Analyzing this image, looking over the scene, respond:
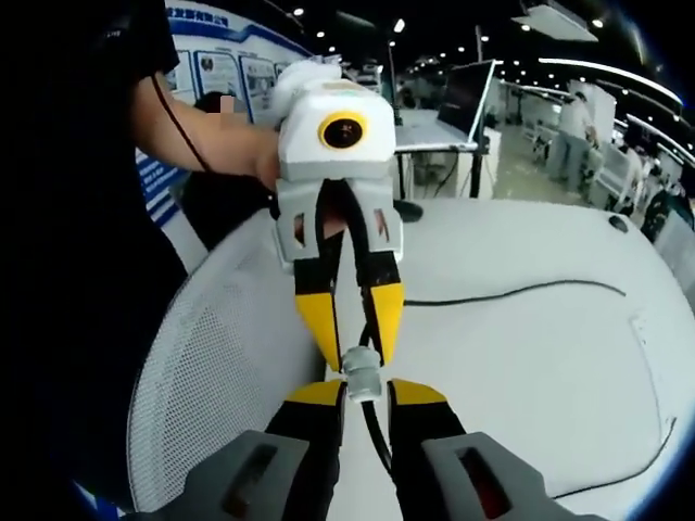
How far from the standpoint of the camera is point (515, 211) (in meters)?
0.483

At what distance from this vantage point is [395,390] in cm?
9.3

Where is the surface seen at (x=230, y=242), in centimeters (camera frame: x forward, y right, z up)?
(24.1, -15.0, 3.3)

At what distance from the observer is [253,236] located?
0.885 feet

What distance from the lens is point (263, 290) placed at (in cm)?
27.5

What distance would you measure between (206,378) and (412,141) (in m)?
0.602

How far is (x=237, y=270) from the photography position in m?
0.248

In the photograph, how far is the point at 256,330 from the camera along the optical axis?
0.249 meters

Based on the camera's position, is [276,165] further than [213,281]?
No

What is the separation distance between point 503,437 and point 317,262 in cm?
26.6

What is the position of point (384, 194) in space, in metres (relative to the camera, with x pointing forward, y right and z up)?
(0.156, 0.019, 0.054)

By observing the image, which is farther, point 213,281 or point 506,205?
point 506,205

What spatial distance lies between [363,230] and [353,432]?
0.210 metres

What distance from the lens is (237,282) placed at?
24.5cm

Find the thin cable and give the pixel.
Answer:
[376,429]

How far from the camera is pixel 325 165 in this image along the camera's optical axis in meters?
0.134

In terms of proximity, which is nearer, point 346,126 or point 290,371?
point 346,126

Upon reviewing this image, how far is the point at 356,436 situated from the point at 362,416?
26 mm
